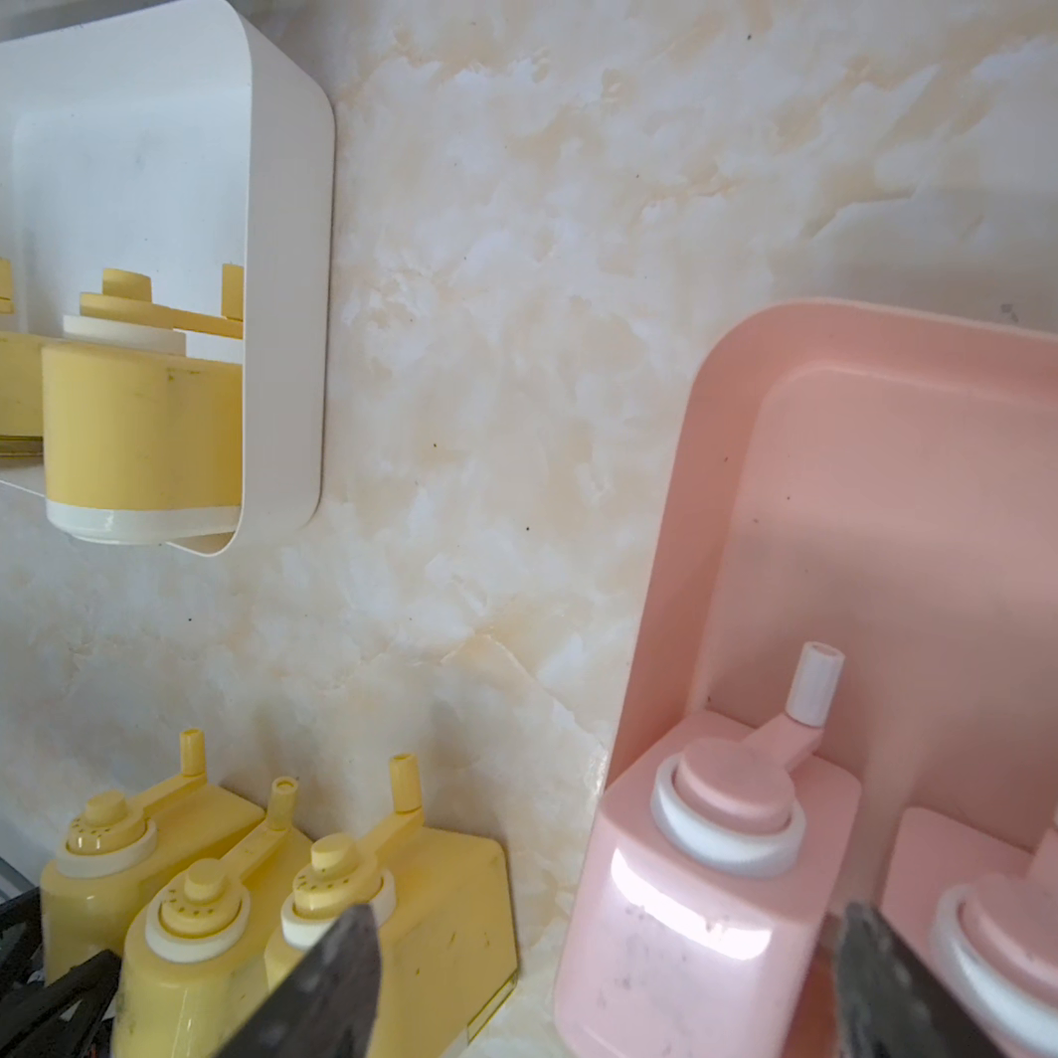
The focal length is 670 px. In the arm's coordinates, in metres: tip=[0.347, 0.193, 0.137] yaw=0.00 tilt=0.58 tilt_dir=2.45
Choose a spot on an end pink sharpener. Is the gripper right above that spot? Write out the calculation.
End pink sharpener: at (724, 822)
Spot straight below the gripper: (727, 797)
Gap right in the image ≈ 0.000 m
Gap up in the image ≈ -0.004 m
Image right, in the arm's axes = (cos(yaw), sin(yaw)) = (cos(0.00), sin(0.00)) = (1.000, 0.000)
Image up, in the arm's axes = (-sin(yaw), cos(yaw)) = (0.000, 1.000)
Move = gap right × image right + gap up × image up = 0.000 × (1.000, 0.000) + (-0.004) × (0.000, 1.000) = (0.000, -0.004) m
New position = tip + move = (0.347, 0.193) + (0.000, -0.004) = (0.347, 0.189) m
Length of the move = √(0.000² + (-0.004)²) = 0.004 m
Lined up (within 0.02 m)? 0.004 < 0.02, so yes
